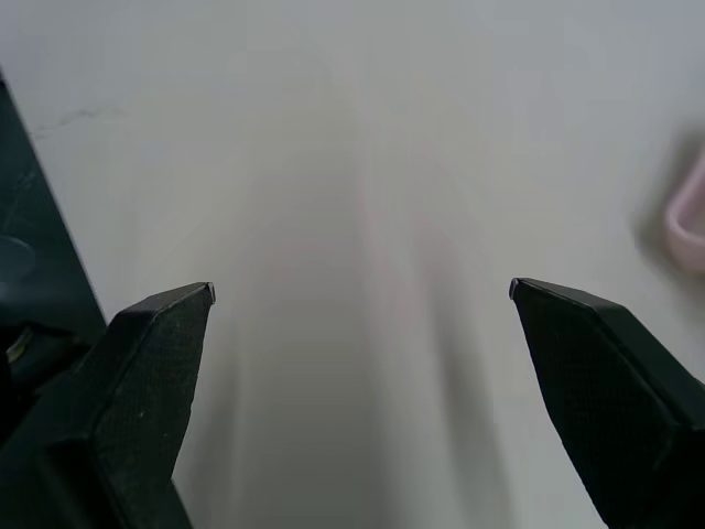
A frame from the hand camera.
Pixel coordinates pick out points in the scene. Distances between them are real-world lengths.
Input: Any idea how far point column 551, row 365 is from point column 620, row 405?
Output: 20 mm.
Input: which is nearer, point column 357, row 378 or point column 608, row 440
(A) point column 357, row 378 (B) point column 608, row 440
Output: B
Input: Point column 551, row 365 is how far from the camera?
(A) 172 mm (B) 85 mm (C) 42 mm (D) 349 mm
Output: B
Input: What is the true 3D distance from point column 357, row 378 to point column 154, row 328?
(A) 95 mm (B) 63 mm
Output: A
Input: Assess if point column 353, row 397 is at a larger distance from the camera than point column 154, row 328.
(A) No (B) Yes
Output: B
Input: How far off is point column 435, row 289 from whoever took this picture?
(A) 83 mm (B) 167 mm
Output: B
Input: From where this photo was taken, how far away is point column 620, row 405?
(A) 45 mm (B) 65 mm (C) 31 mm
Output: B
